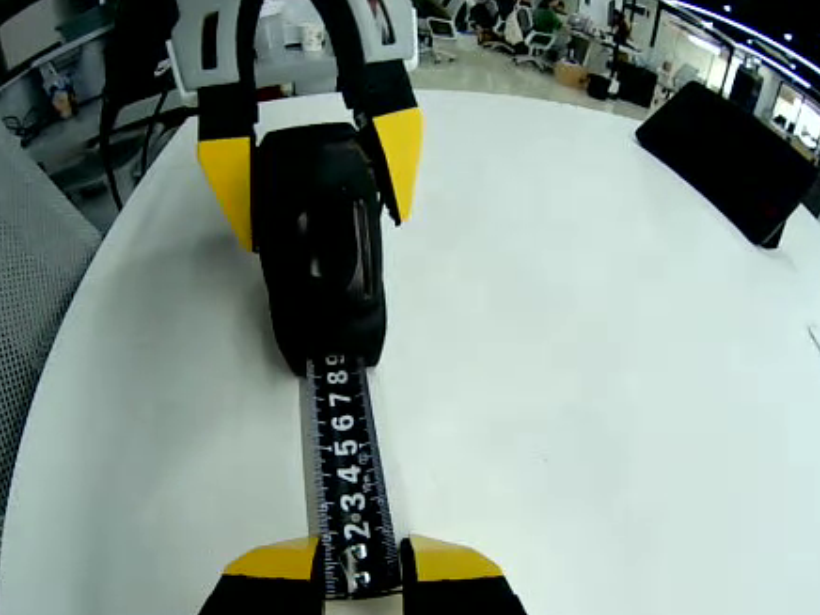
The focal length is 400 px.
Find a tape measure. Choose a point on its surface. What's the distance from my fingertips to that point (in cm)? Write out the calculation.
Where the fingertips would meet: pixel (364, 534), depth ~ 12.5 cm
Tape measure: pixel (350, 503), depth ~ 12.3 cm
Ahead = object depth - fingertip depth = 12.3 - 12.5 = -0.2 cm
Right of the fingertips ~ -0.5 cm
Down from the fingertips ~ -1.3 cm
Total distance = sqrt(ahead**2 + right**2 + down**2) = sqrt((-0.2)**2 + (-0.5)**2 + (-1.3)**2) = 1.4 cm
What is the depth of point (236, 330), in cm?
18.7
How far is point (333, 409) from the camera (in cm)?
14.5
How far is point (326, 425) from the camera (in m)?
0.141
